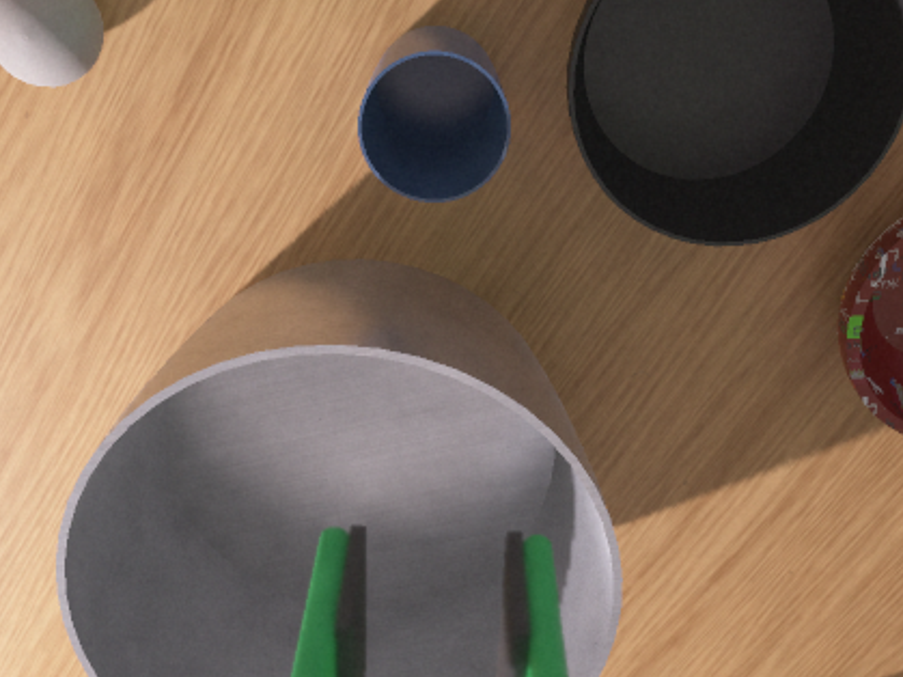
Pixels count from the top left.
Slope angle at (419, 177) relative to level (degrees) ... 89
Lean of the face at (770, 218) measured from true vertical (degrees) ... 5
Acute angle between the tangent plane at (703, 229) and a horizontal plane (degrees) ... 85
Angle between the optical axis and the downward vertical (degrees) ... 24
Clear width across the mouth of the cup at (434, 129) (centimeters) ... 4.7
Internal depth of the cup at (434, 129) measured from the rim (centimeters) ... 6.5
